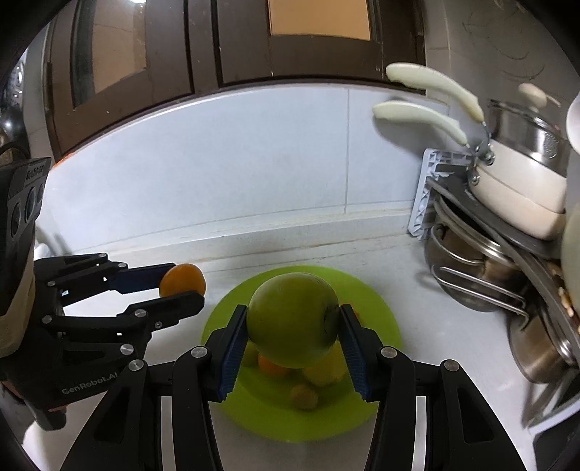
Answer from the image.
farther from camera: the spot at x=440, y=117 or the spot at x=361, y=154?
The spot at x=361, y=154.
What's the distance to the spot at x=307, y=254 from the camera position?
About 36.0 cm.
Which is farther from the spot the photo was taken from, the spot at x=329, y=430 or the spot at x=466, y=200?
The spot at x=466, y=200.
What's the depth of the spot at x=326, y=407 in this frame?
About 17.0 cm.
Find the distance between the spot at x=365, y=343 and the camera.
About 8.2 cm.
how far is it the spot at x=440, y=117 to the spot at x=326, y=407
About 34.4 cm.
